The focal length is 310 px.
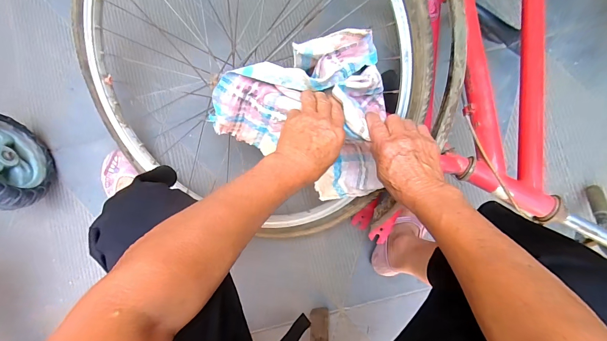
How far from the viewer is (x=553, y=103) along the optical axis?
732 millimetres

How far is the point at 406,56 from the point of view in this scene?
0.421m

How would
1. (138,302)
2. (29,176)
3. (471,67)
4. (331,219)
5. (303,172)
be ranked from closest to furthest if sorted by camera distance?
(138,302) < (303,172) < (471,67) < (331,219) < (29,176)

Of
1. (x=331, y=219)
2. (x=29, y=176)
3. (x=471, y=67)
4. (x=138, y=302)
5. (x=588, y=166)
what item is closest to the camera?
(x=138, y=302)

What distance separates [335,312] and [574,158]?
26.03 inches

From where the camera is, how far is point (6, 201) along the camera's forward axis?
555 mm

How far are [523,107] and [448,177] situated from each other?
0.509 feet

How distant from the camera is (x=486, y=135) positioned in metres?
0.463

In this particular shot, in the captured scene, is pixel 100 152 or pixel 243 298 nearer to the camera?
pixel 243 298

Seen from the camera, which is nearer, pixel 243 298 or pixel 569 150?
pixel 243 298

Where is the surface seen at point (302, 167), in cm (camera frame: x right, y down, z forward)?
(-0.2, -0.4, 34.2)

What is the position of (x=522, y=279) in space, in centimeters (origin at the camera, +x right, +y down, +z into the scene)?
(17.8, 8.9, 25.0)

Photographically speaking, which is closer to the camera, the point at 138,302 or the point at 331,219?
the point at 138,302

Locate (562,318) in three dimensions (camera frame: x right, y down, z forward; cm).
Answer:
(18.3, 10.5, 21.7)

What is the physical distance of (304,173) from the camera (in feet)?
1.128

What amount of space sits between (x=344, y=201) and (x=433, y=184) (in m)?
0.211

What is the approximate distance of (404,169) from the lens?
366mm

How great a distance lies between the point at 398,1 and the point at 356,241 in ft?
1.550

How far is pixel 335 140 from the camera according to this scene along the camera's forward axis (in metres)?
0.370

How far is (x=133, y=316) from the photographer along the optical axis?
0.204 meters

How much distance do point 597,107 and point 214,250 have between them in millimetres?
907

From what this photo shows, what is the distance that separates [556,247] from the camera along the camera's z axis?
0.312 metres

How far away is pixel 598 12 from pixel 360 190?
74.3 cm
